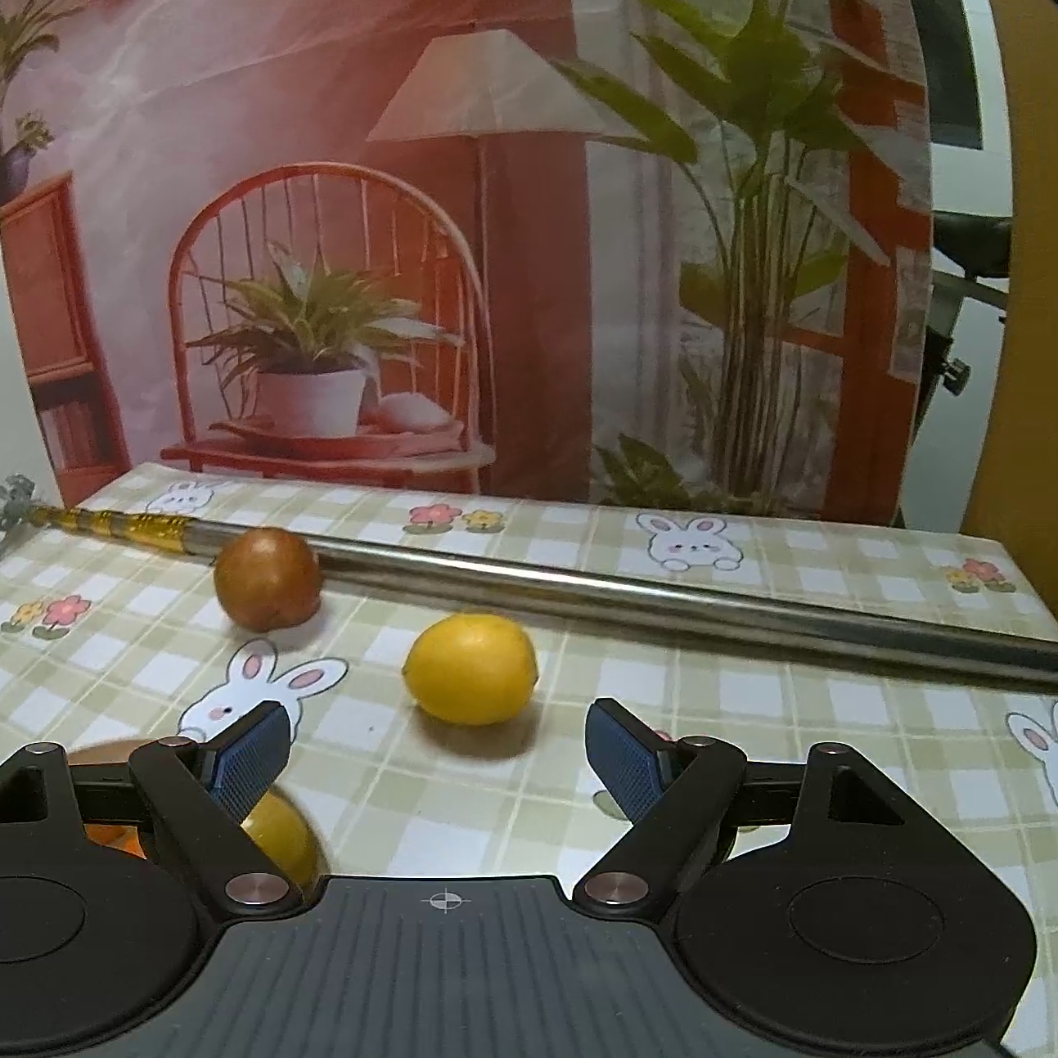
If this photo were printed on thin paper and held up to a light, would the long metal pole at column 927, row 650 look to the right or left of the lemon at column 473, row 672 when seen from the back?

left

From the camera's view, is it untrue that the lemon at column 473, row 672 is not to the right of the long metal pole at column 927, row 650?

no

